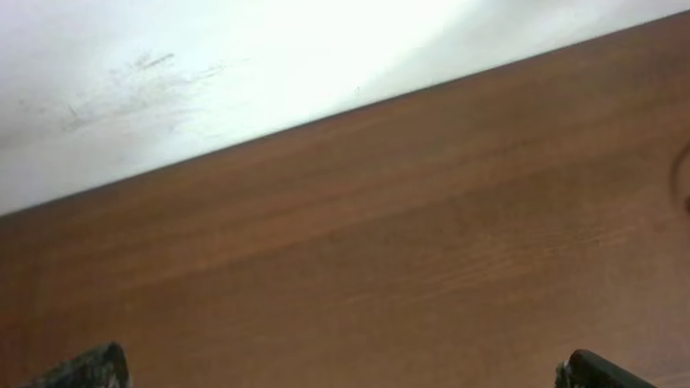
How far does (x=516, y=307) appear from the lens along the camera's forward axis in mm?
463

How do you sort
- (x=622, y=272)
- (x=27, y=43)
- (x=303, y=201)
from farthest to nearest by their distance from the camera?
(x=303, y=201) → (x=622, y=272) → (x=27, y=43)

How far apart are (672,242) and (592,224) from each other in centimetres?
7.9

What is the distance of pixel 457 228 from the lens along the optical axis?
0.51 meters

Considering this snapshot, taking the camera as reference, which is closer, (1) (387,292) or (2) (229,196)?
(1) (387,292)

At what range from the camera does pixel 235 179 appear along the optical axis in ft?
1.90

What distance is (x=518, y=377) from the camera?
437mm

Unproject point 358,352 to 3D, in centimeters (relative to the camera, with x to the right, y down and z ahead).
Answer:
(1.4, 16.7, 47.2)

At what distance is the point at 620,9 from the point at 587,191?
0.23m

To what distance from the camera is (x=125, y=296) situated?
54.2 centimetres

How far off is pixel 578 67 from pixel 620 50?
2.24 inches

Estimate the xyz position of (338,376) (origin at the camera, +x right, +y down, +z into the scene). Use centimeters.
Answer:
(-0.6, 19.0, 46.6)

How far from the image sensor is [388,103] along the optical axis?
583 mm

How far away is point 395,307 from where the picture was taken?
1.586ft

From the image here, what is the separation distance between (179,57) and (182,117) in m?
0.10

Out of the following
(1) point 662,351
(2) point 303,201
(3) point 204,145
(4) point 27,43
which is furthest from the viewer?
(3) point 204,145

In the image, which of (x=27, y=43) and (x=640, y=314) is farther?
(x=640, y=314)

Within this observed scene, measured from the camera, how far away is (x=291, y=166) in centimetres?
57.2

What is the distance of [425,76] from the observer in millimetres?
565

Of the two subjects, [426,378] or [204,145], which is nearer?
[426,378]

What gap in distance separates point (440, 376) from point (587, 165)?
287 millimetres

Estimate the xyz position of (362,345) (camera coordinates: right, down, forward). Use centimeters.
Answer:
(1.9, 16.1, 47.4)

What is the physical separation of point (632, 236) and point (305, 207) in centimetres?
36.2
